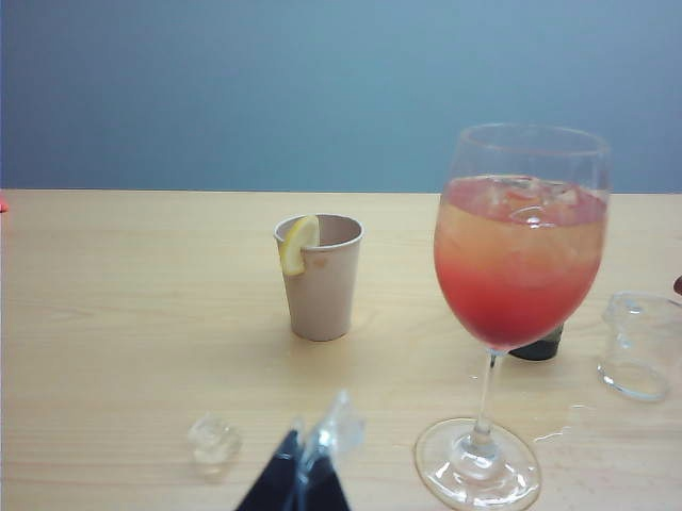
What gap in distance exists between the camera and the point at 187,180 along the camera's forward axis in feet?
2.611

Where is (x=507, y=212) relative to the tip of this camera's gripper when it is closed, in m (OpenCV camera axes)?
(0.077, -0.057, 0.113)

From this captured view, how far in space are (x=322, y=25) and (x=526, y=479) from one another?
63.2 cm

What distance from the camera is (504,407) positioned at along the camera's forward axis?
0.349 meters

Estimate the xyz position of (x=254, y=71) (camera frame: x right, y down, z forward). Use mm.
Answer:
(-142, -275, 720)

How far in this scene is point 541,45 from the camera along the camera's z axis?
2.335ft

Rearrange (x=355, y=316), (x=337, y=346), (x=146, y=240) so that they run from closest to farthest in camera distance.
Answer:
(x=337, y=346)
(x=355, y=316)
(x=146, y=240)

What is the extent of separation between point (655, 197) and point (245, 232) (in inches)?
26.21

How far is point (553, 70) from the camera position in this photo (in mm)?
729

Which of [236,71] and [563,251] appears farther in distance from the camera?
[236,71]

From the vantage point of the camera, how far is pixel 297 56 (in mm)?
712

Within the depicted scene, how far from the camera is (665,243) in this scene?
625mm

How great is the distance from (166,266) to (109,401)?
22.1cm

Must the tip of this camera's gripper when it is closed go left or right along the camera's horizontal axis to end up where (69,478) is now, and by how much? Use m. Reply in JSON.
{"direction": "left", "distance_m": 0.157}

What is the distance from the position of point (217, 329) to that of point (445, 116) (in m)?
0.507

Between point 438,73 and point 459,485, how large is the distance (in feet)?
1.986

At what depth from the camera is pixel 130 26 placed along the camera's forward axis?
69.1 centimetres

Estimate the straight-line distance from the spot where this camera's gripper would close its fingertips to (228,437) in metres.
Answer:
0.246

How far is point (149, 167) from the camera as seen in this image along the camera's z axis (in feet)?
2.577

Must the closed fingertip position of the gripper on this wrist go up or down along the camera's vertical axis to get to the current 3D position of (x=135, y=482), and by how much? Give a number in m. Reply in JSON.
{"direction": "down", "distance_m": 0.096}

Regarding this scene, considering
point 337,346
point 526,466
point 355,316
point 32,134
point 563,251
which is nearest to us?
point 563,251

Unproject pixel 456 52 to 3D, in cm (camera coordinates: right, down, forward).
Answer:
(15.6, -30.0, 71.4)

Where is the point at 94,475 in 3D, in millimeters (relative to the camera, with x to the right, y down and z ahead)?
(-153, 131, 291)

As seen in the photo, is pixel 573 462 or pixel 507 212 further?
pixel 573 462

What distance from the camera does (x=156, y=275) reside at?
1.726 ft

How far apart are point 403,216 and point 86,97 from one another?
1.673ft

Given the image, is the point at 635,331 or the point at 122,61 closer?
the point at 635,331
